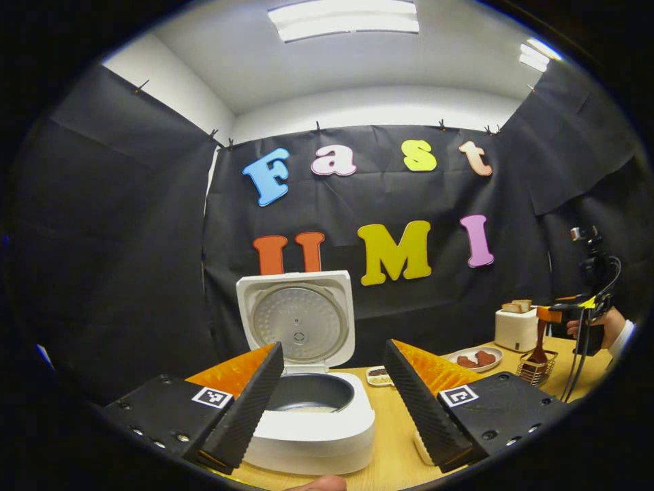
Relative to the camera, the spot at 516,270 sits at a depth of 29 inches.
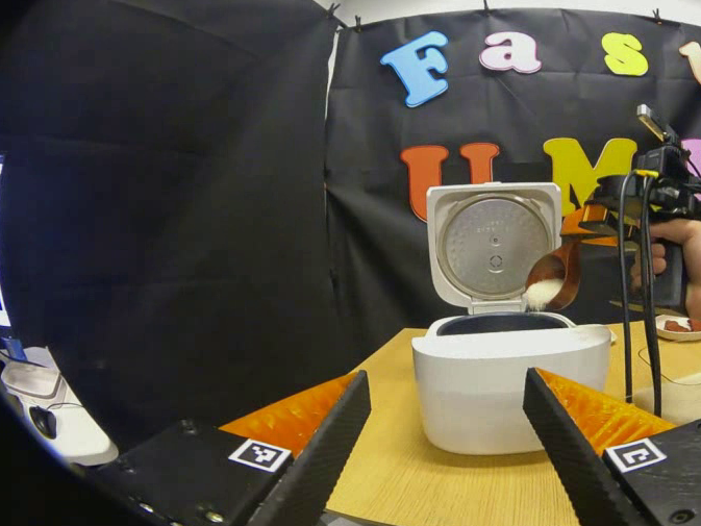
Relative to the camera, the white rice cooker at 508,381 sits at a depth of 11 inches.
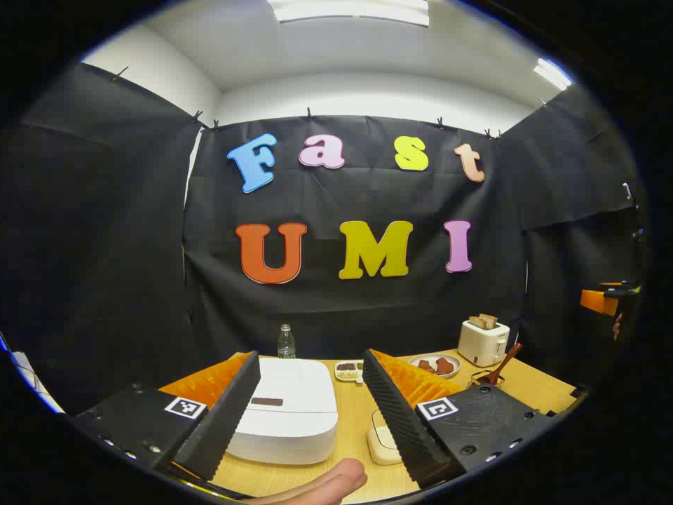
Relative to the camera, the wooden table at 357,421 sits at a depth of 15 inches.
